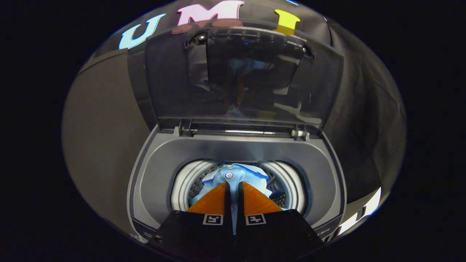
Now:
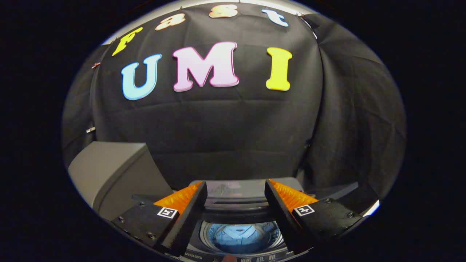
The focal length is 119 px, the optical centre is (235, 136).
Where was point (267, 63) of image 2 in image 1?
[274, 18]
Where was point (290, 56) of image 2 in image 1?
[298, 20]
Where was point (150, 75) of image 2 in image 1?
[149, 29]
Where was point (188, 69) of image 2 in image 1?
[190, 17]
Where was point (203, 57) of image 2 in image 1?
[208, 9]
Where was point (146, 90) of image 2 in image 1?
[141, 39]
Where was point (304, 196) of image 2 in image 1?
on the gripper
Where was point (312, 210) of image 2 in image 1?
on the gripper
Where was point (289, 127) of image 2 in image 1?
hidden
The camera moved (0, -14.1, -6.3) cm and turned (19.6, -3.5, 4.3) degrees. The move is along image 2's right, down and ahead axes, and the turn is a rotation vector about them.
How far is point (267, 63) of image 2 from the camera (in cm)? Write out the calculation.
In image 1: (274, 18)
Lens distortion: too large to triangulate
Estimated depth ~ 51.5 cm
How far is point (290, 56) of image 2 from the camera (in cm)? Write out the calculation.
In image 1: (298, 20)
Lens distortion: too large to triangulate
Estimated depth ~ 48.8 cm
